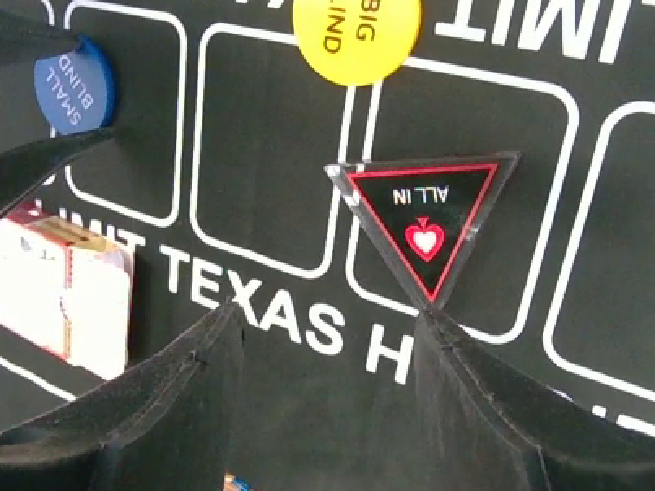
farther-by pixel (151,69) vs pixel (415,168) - 5.1 cm.
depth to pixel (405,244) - 23.4 cm.
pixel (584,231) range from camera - 20.9 cm.
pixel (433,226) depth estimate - 22.6 cm.
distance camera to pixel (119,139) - 29.5 cm.
